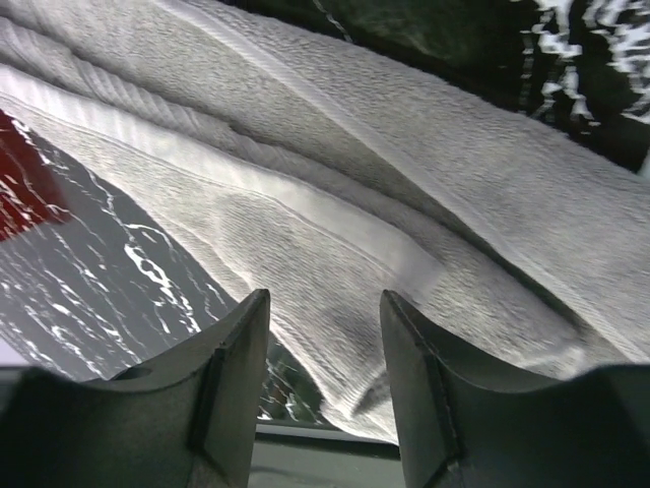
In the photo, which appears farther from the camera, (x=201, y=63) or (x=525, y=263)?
(x=201, y=63)

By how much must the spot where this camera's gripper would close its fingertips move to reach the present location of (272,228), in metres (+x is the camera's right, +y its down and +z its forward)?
(-0.023, -0.028, 0.026)

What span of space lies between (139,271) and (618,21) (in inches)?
12.38

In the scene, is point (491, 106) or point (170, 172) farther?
point (170, 172)

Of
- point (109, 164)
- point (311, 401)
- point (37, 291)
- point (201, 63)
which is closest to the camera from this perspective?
point (201, 63)

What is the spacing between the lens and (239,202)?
0.18m

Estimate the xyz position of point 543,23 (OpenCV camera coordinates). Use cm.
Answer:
(6.3, -6.6, 11.6)

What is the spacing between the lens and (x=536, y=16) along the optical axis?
116mm

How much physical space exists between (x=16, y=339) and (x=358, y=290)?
668mm

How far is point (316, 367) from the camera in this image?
6.67 inches

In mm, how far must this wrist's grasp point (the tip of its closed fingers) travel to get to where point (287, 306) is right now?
37

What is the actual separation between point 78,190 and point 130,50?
0.466 feet

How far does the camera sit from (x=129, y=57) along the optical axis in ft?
0.59

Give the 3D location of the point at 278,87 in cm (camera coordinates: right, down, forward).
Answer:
(-2.0, -6.5, 16.0)

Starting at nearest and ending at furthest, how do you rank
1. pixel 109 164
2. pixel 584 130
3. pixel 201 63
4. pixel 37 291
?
pixel 584 130 → pixel 201 63 → pixel 109 164 → pixel 37 291

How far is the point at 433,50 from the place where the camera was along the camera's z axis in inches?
5.23

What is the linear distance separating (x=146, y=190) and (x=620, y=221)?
194 mm

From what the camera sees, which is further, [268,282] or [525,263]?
[268,282]

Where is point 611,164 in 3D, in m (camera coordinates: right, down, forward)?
(0.086, -0.026, 0.119)

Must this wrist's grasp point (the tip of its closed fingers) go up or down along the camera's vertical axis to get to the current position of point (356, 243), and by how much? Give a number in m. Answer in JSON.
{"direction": "up", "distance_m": 0.021}

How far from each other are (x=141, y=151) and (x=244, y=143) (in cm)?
5.0

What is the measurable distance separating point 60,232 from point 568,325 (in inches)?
14.38

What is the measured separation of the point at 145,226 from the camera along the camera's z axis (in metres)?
0.27

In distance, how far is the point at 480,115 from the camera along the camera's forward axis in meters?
0.12

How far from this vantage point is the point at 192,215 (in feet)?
0.65

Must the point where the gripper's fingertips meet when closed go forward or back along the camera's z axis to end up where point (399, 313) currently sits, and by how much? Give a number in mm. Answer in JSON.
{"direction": "back", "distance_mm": 30}

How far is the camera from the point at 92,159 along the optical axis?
0.639 ft
